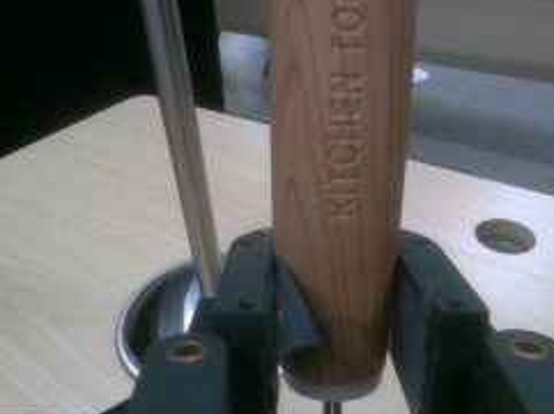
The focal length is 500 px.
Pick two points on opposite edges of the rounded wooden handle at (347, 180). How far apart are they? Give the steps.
Actual span ≈ 2.3 cm
Edge pixels: (274, 180), (403, 180)
Apparent span = 403 − 274 = 129 px
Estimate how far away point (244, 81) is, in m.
2.34
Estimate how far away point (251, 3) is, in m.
1.66
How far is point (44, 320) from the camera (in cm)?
37.8
